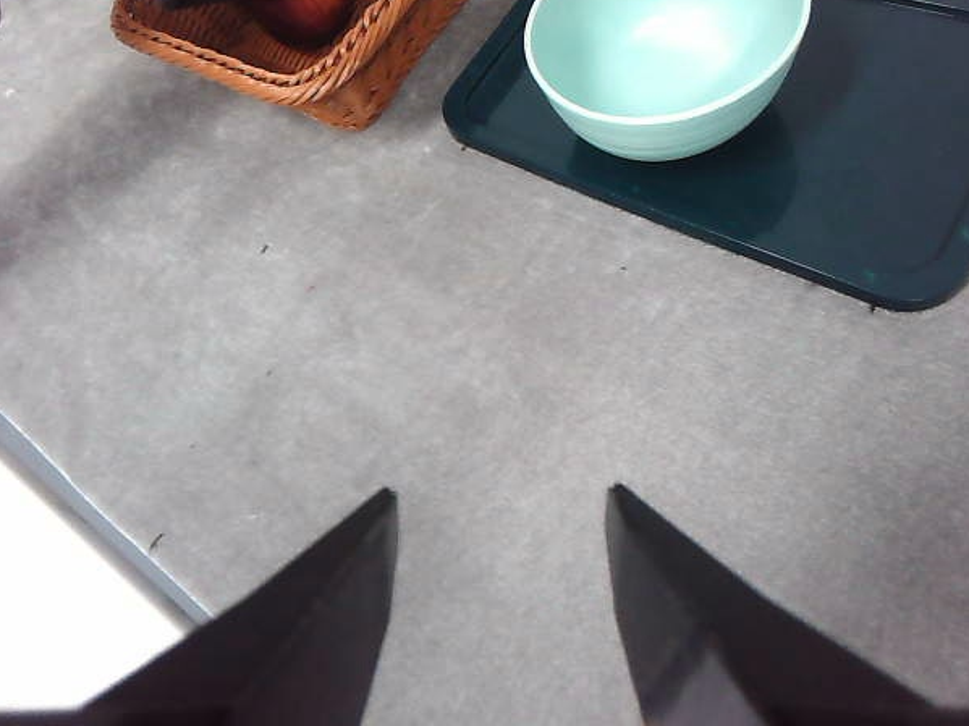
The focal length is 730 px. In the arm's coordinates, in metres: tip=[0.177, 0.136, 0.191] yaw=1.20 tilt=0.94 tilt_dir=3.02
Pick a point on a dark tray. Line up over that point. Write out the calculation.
Dark tray: at (861, 188)
Where the gripper would land: (647, 645)
Offset right in the image: about 0.110 m
Offset up in the image: about 0.179 m
Image right, in the arm's axes = (cos(yaw), sin(yaw)) = (cos(1.20), sin(1.20)) = (0.362, 0.932)
Image up, in the arm's axes = (-sin(yaw), cos(yaw)) = (-0.932, 0.362)
Move = offset right * image right + offset up * image up = 0.110 * (0.362, 0.932) + 0.179 * (-0.932, 0.362) = (-0.127, 0.167) m
Target = tip + move = (0.177, 0.136) + (-0.127, 0.167) = (0.050, 0.303) m
Distance to move = sqrt((-0.127)^2 + 0.167^2) = 0.210 m
Lined up to begin with (within 0.02 m)? 0.210 >= 0.02, so no
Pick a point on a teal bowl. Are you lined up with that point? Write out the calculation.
Teal bowl: at (659, 50)
Where the gripper would land: (647, 645)
Offset right in the image: about 0.035 m
Offset up in the image: about 0.277 m
Image right, in the arm's axes = (cos(yaw), sin(yaw)) = (cos(1.20), sin(1.20)) = (0.362, 0.932)
Image up, in the arm's axes = (-sin(yaw), cos(yaw)) = (-0.932, 0.362)
Move = offset right * image right + offset up * image up = 0.035 * (0.362, 0.932) + 0.277 * (-0.932, 0.362) = (-0.245, 0.133) m
Target = tip + move = (0.177, 0.136) + (-0.245, 0.133) = (-0.068, 0.269) m
Distance to move = sqrt((-0.245)^2 + 0.133^2) = 0.279 m
Lined up (within 0.02 m)? 0.279 >= 0.02, so no
